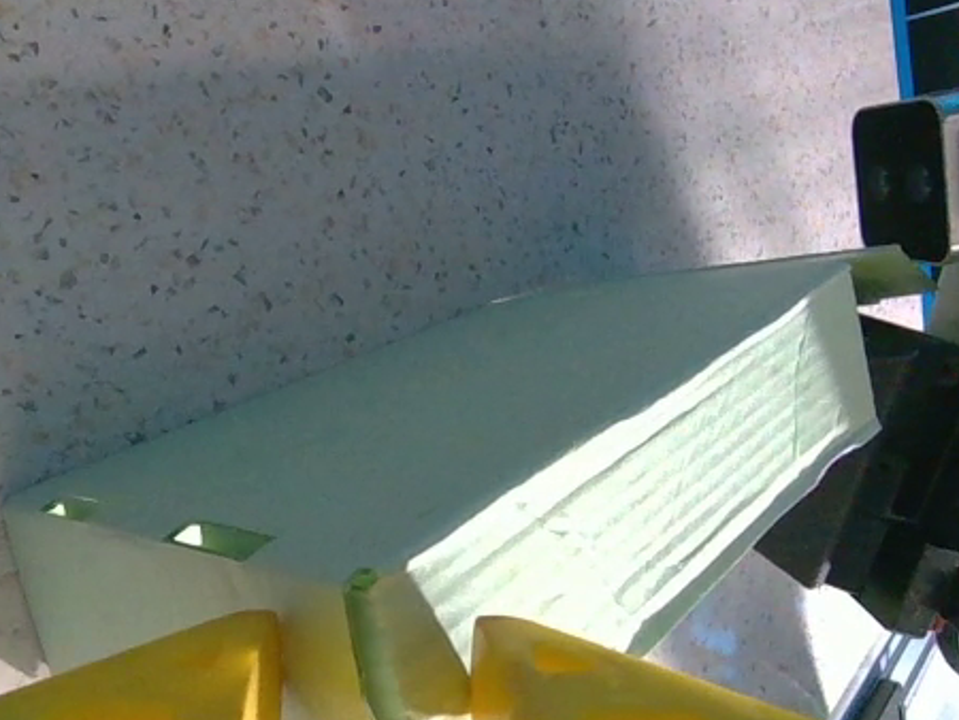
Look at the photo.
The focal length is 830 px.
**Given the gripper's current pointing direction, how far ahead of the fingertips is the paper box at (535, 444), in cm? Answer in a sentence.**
Moving straight along its axis, the tool tip reaches the level of the paper box at (535, 444) after 3.0 cm.

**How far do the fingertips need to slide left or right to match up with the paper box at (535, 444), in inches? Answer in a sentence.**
Laterally, the paper box at (535, 444) lies away from the gripper tips by 0.9 in right.

